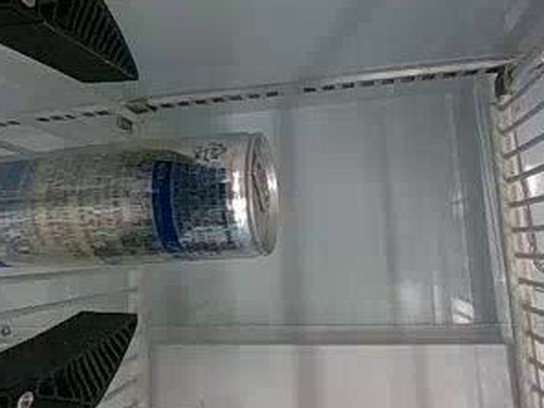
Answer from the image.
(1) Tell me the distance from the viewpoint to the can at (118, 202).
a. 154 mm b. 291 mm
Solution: a. 154 mm
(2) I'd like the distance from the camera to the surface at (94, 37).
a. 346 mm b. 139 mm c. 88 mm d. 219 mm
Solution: b. 139 mm
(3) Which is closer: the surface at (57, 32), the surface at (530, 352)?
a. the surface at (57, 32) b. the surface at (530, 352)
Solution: a. the surface at (57, 32)
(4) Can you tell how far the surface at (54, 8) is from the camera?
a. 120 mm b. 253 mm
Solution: a. 120 mm
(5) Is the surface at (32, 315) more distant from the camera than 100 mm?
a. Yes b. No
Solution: a. Yes
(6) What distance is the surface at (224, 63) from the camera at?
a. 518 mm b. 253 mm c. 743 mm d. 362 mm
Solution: b. 253 mm
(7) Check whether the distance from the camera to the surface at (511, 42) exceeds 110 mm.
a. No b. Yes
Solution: b. Yes
